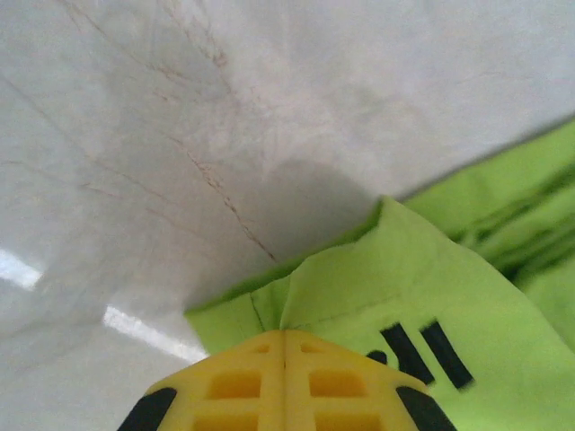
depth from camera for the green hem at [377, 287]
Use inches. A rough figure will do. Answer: 4
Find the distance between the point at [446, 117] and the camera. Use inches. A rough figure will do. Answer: 4
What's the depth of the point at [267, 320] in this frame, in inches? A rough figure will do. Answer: 4
